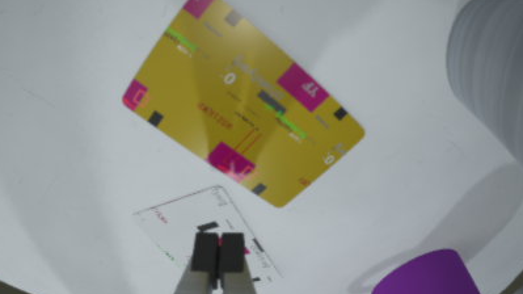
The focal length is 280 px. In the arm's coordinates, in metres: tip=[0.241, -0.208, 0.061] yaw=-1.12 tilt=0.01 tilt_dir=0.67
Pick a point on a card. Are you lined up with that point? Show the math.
Card: pixel (203, 215)
Spot straight below the gripper: (224, 198)
Gap right in the picture ~ -0.011 m
Gap up in the picture ~ -0.011 m
Picture right, in the arm's axes = (cos(yaw), sin(yaw)) = (cos(-1.12), sin(-1.12)) = (0.436, -0.900)
Picture up, in the arm's axes = (-sin(yaw), cos(yaw)) = (0.900, 0.436)
Move = gap right * picture right + gap up * picture up = -0.011 * (0.436, -0.900) + (-0.011) * (0.900, 0.436) = (-0.015, 0.005) m
New position = tip + move = (0.241, -0.208) + (-0.015, 0.005) = (0.226, -0.203) m
Distance to move = sqrt((-0.015)**2 + 0.005**2) = 0.016 m
Lined up (within 0.02 m)? 0.016 < 0.02, so yes
